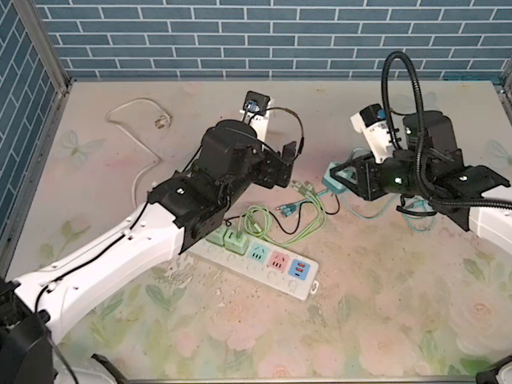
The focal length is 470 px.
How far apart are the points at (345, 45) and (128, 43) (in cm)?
54.9
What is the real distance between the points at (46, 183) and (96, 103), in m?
0.254
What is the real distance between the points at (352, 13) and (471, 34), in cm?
31.5
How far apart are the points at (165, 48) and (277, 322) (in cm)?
71.3
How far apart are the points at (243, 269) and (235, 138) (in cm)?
38.6
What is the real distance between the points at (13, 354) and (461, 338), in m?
0.733
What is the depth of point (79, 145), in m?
1.109
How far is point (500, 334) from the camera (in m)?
0.842
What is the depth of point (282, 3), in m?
1.103
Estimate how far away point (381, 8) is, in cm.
111.2
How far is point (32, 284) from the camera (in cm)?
44.8
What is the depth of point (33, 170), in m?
1.124
